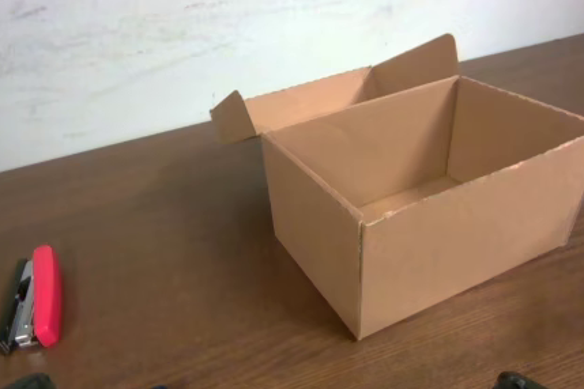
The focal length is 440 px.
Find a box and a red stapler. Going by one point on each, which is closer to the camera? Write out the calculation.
Box: at (429, 167), depth ≈ 42.6 cm
Red stapler: at (29, 327), depth ≈ 32.0 cm
Compare the depths: 32.0 < 42.6
Closer to the camera: red stapler
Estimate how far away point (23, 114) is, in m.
0.541
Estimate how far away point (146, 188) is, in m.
0.491
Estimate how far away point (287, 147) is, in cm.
35.0
